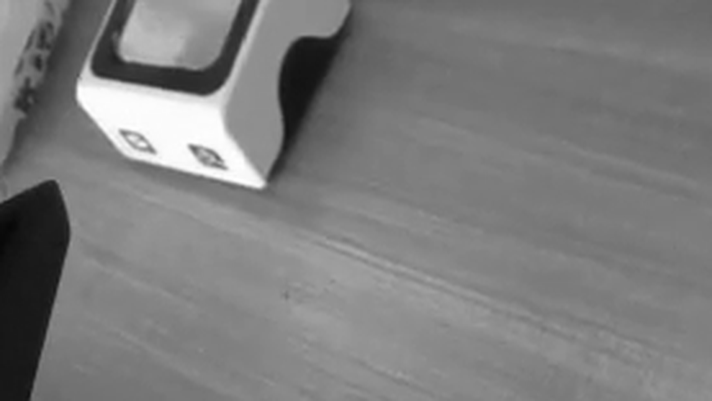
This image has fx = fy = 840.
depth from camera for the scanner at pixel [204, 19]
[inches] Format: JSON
{"estimate_in": 14.8}

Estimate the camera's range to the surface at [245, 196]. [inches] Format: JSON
{"estimate_in": 15.3}

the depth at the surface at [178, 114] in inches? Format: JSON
{"estimate_in": 14.2}

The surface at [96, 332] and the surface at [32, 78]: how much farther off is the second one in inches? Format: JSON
{"estimate_in": 4.2}

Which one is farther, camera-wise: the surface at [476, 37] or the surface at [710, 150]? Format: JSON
{"estimate": "surface at [476, 37]"}

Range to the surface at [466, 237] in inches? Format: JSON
{"estimate_in": 13.3}

